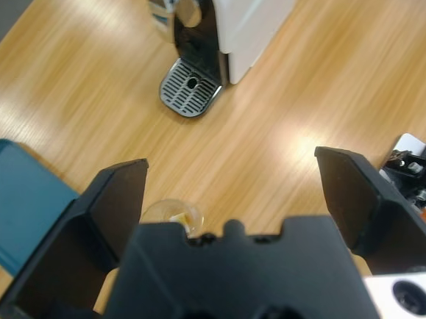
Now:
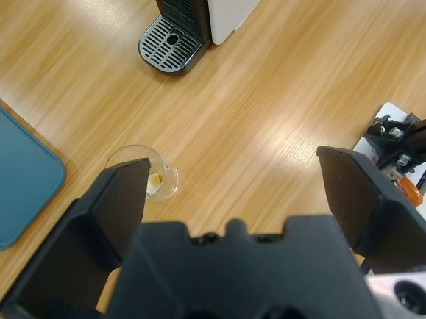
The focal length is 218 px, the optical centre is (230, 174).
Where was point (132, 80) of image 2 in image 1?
[154, 122]
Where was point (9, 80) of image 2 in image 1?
[34, 126]
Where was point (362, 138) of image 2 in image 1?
[381, 170]
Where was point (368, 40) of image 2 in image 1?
[385, 69]
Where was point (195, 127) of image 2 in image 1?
[217, 166]
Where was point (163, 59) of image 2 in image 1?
[184, 103]
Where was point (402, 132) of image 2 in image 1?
[421, 168]
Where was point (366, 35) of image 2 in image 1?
[382, 63]
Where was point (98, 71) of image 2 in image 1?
[121, 115]
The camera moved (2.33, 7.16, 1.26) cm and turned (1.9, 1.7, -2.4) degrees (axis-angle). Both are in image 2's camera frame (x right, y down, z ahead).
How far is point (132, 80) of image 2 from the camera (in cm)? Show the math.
Same point in image 1: (154, 122)
Lens distortion: small
Corrected for the turn = (154, 122) rotated by (-1.9, -1.7, 2.4) degrees = (149, 126)
Shift in y = 126 - 80 = 46 px
Pixels from centre = 126 - 174 = -48 px
Depth = (focal length * move down - pixels from centre * move ahead) / shift = (218 * 7.16 - (-48) * 1.26) / 46 = (1560.88 - (-60.48)) / 46 = 1621.36 / 46 = 35.2 cm
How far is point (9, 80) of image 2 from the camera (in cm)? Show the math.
Same point in image 1: (34, 126)
Lens distortion: too large to triangulate
Depth by eye ≈ 35.0 cm
